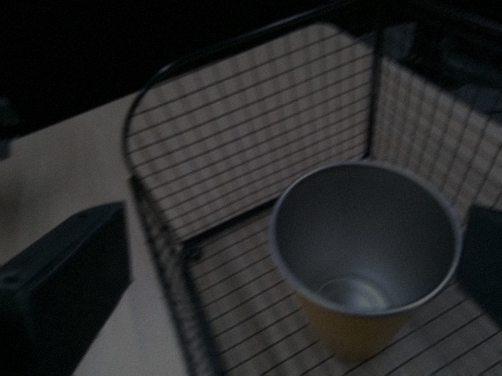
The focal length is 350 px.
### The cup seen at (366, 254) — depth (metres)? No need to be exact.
0.24 m

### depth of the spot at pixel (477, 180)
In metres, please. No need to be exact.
0.30 m

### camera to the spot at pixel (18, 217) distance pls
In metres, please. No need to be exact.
0.38 m

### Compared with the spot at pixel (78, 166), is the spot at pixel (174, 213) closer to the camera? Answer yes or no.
yes

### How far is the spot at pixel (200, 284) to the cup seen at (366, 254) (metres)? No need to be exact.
0.13 m

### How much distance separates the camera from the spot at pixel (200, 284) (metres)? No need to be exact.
0.29 m

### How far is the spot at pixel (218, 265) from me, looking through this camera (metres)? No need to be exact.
0.30 m

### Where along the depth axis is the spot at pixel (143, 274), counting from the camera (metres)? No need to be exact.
0.30 m

